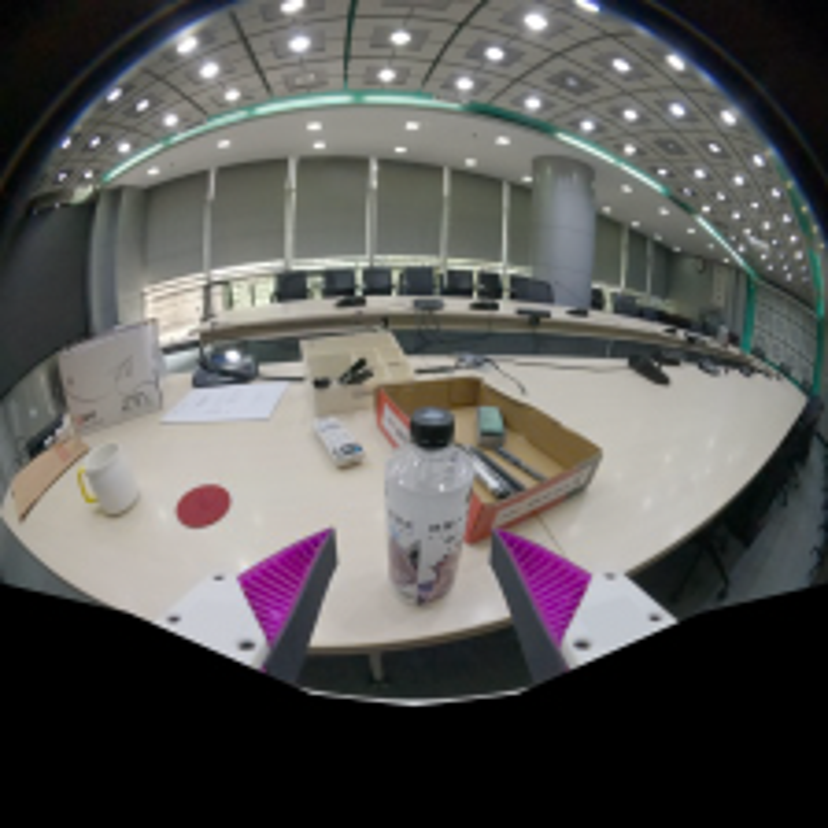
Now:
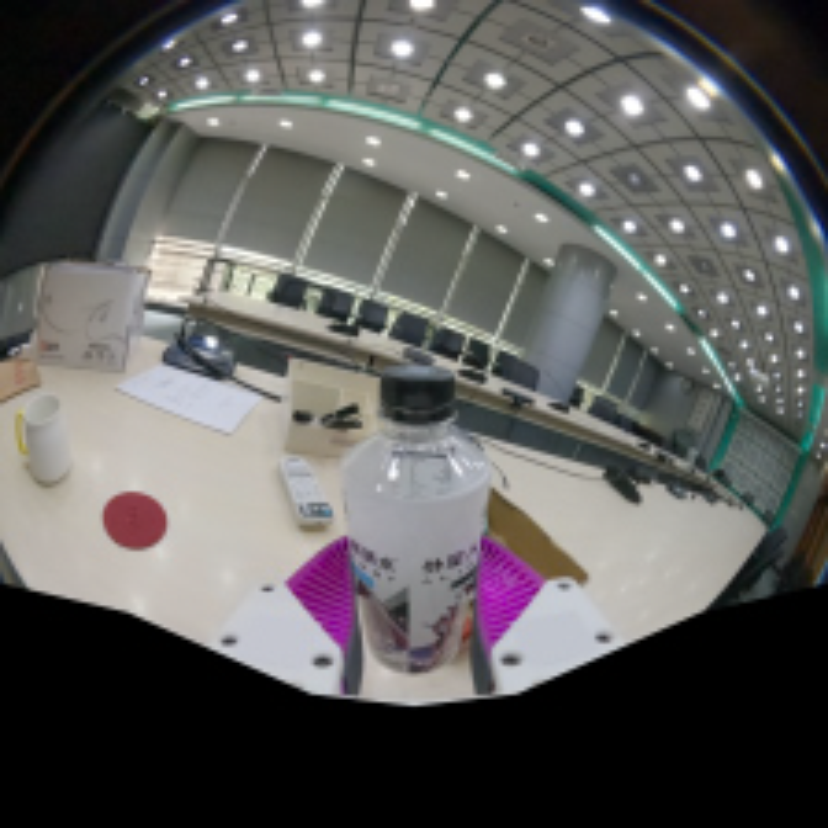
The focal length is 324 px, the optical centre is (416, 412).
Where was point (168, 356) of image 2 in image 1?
[197, 381]
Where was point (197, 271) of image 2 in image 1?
[197, 302]
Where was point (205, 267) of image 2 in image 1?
[203, 296]
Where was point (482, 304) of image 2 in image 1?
[479, 237]
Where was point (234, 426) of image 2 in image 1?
[270, 412]
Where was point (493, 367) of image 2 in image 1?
[509, 293]
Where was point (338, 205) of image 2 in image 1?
[306, 193]
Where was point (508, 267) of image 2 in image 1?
[490, 196]
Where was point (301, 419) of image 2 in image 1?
[321, 385]
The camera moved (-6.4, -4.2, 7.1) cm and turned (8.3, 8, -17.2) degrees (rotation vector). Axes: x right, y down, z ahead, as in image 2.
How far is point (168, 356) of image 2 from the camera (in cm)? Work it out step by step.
Same point in image 1: (197, 381)
Lens distortion: too large to triangulate
Estimated depth ≈ 61.4 cm
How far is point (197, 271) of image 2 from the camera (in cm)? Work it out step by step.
Same point in image 1: (197, 302)
Lens distortion: too large to triangulate
Estimated depth ≈ 391.2 cm
